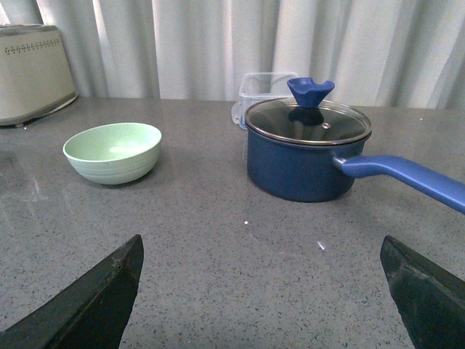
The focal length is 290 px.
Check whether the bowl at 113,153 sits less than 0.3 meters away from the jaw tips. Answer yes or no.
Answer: no
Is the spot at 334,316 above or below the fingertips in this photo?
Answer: below
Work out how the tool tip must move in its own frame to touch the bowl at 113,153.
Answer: left: 0.200 meters, then down: 0.127 meters, then forward: 0.344 meters
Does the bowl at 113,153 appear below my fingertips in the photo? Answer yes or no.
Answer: no
